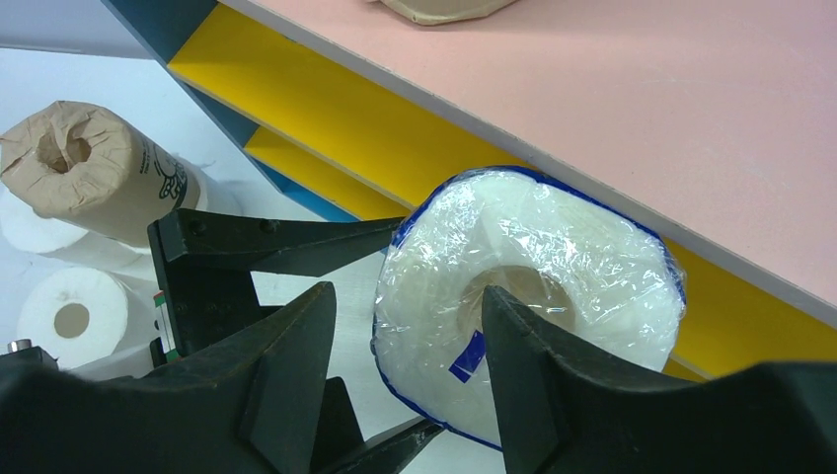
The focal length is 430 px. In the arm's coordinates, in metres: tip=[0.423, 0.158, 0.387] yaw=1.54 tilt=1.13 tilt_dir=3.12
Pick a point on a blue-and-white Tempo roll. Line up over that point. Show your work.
Blue-and-white Tempo roll: at (554, 266)
Spot straight below the gripper: (406, 289)
Gap right in the picture ≈ 0.048 m
Gap up in the picture ≈ 0.005 m
Picture right, in the arm's axes = (cos(yaw), sin(yaw)) = (cos(1.54), sin(1.54)) = (0.031, 1.000)
Picture up, in the arm's axes = (-sin(yaw), cos(yaw)) = (-1.000, 0.031)
Move = gap right × picture right + gap up × picture up = 0.048 × (0.031, 1.000) + 0.005 × (-1.000, 0.031) = (-0.004, 0.048) m
Goal = tip + move = (0.423, 0.158) + (-0.004, 0.048) = (0.419, 0.206) m
Length of the move = √((-0.004)² + 0.048²) = 0.048 m
Lined up before the move (within 0.02 m)? 0.048 ≥ 0.02, so no
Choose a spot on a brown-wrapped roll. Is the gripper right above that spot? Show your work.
Brown-wrapped roll: at (88, 172)
Spot straight below the gripper: (406, 289)
Gap right in the picture ≈ -0.261 m
Gap up in the picture ≈ 0.115 m
Picture right, in the arm's axes = (cos(yaw), sin(yaw)) = (cos(1.54), sin(1.54)) = (0.031, 1.000)
Picture up, in the arm's axes = (-sin(yaw), cos(yaw)) = (-1.000, 0.031)
Move = gap right × picture right + gap up × picture up = -0.261 × (0.031, 1.000) + 0.115 × (-1.000, 0.031) = (-0.123, -0.257) m
Goal = tip + move = (0.423, 0.158) + (-0.123, -0.257) = (0.300, -0.099) m
Length of the move = √((-0.123)² + (-0.257)²) = 0.285 m
Lined up (within 0.02 m)? 0.285 ≥ 0.02, so no
